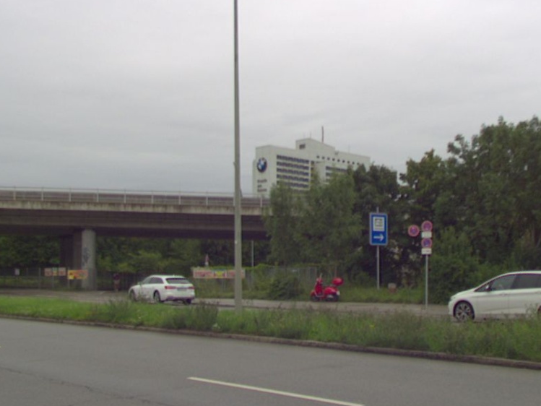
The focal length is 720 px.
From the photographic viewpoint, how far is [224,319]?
609 inches

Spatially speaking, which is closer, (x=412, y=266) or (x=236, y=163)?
(x=236, y=163)

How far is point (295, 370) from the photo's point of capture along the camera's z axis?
10.4 meters

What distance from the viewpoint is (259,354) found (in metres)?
12.3

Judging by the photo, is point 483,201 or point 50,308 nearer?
point 50,308

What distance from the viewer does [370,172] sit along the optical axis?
43.8m

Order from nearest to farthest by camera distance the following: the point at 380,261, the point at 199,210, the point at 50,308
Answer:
the point at 50,308
the point at 380,261
the point at 199,210

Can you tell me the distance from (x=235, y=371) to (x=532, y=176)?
28016 mm

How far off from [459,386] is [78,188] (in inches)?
2175

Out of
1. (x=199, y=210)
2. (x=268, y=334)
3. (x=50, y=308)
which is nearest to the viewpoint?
(x=268, y=334)

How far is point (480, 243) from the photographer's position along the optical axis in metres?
36.6

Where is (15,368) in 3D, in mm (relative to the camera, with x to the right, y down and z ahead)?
(-3933, 2476, 10957)

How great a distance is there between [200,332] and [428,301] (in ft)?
61.6

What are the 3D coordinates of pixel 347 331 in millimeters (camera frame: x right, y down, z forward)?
(1356, 2223, 12605)

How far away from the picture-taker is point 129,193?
62326 millimetres

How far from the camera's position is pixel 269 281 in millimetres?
42940

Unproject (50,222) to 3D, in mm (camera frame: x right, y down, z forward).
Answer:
(-19427, 1696, 63968)

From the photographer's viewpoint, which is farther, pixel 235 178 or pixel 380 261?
pixel 380 261

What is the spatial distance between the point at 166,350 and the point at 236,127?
6156 mm

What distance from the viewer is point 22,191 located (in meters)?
60.7

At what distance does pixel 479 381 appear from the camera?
927 cm

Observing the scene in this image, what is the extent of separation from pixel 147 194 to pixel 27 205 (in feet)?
32.8

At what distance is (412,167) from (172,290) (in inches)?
683
